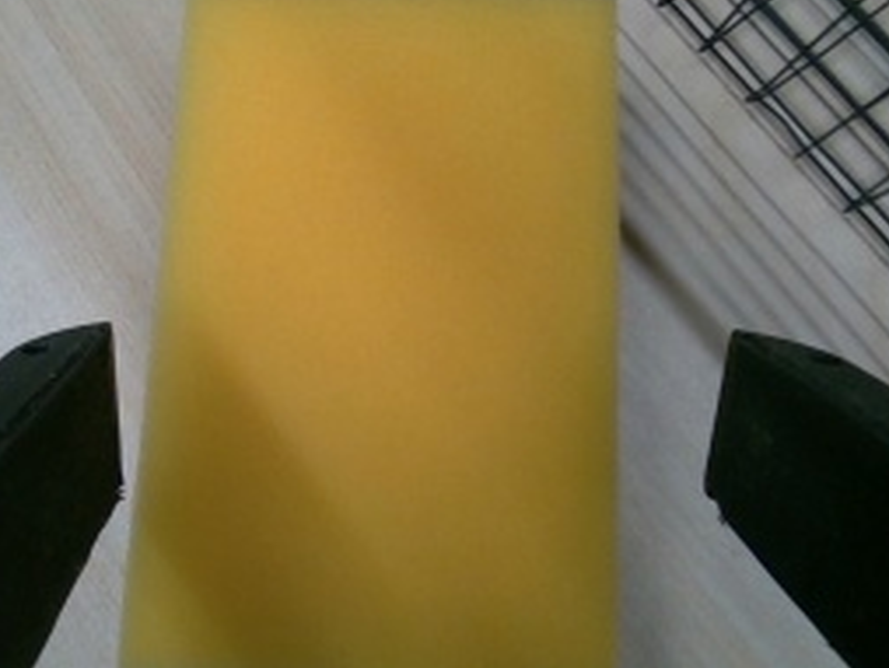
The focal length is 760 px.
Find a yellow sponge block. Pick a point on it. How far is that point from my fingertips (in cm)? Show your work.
Where the fingertips would meet: at (398, 351), depth ~ 11.2 cm
Yellow sponge block: at (372, 554), depth ~ 10.7 cm
Ahead = object depth - fingertip depth = 10.7 - 11.2 = -0.5 cm
Right of the fingertips ~ -0.4 cm
Down from the fingertips ~ 2.8 cm
Straight-line distance = sqrt(ahead**2 + right**2 + down**2) = sqrt((-0.5)**2 + (-0.4)**2 + 2.8**2) = 2.9 cm
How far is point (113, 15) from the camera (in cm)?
15.7
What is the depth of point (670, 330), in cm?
14.0
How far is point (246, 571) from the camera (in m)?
0.107
